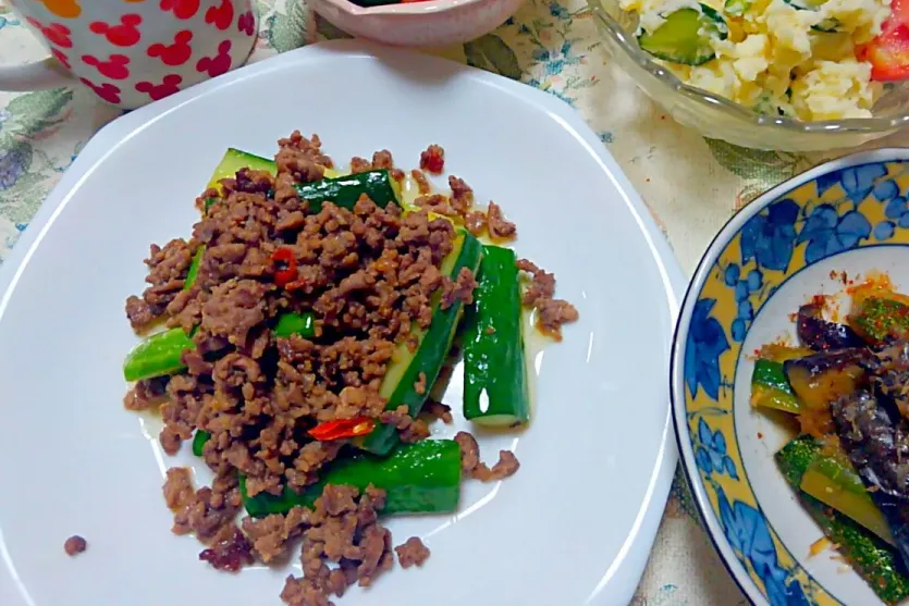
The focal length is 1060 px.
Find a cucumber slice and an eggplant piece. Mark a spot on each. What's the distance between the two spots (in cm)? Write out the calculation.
Cucumber slice: pixel (424, 351), depth: about 31.6 cm
Eggplant piece: pixel (906, 485), depth: about 28.1 cm
Difference in the image plane: about 13.4 cm
Depth difference = 31.6 - 28.1 = 3.5 cm
Distance = sqrt(difference in the image plane^2 + depth difference^2) = sqrt(13.4^2 + 3.5^2) = 13.8 cm
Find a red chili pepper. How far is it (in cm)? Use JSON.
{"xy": [343, 429], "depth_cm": 30.3}
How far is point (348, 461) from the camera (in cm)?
31.2
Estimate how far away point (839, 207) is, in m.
0.321
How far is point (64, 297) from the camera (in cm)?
33.7
